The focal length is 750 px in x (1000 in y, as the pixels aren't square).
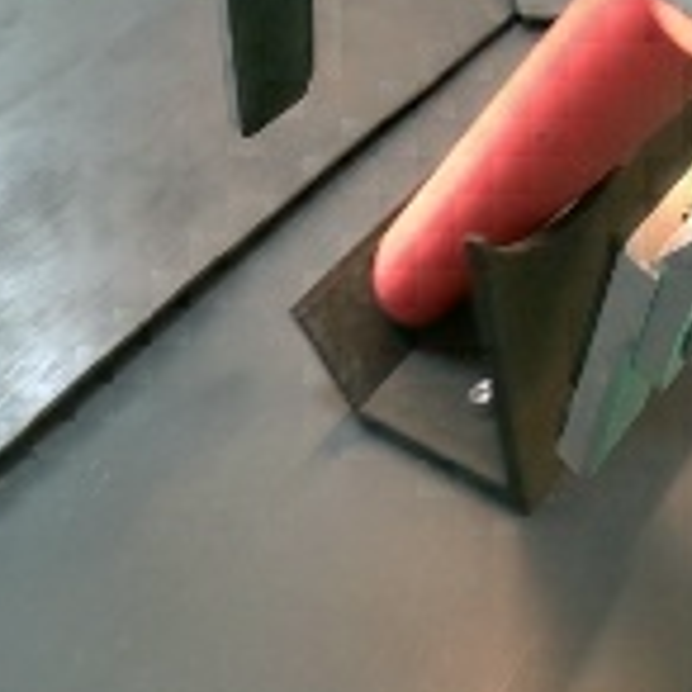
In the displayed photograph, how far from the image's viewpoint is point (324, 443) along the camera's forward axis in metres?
0.289

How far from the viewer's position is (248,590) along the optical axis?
25.1 centimetres

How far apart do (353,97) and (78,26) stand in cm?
16.2

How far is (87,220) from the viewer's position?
1.289ft

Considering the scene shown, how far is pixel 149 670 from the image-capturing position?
9.45 inches

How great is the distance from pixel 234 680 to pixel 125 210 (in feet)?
0.764

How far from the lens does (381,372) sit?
0.292m

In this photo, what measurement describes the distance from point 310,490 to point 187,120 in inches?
8.66

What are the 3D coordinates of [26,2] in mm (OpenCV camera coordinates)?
(-179, -144, 424)

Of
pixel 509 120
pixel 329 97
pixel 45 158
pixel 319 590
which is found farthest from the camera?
pixel 329 97

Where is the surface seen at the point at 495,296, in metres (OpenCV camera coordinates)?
(0.041, -0.010, 0.203)

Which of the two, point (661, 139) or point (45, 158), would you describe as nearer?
point (661, 139)

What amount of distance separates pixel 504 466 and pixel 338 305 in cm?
9.2

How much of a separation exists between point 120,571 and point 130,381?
10.7 cm

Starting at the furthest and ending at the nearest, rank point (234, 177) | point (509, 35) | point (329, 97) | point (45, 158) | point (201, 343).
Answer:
1. point (509, 35)
2. point (329, 97)
3. point (234, 177)
4. point (45, 158)
5. point (201, 343)

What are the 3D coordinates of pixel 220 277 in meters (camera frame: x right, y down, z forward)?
(-0.069, -0.028, 0.413)

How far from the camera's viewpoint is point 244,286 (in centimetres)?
39.8

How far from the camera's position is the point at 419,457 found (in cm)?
26.6

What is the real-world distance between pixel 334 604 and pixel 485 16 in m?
0.385

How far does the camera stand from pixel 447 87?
0.490 metres

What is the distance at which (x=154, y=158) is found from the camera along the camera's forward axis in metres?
0.415

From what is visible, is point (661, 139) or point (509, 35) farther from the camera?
point (509, 35)

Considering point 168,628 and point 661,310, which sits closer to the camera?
point 661,310
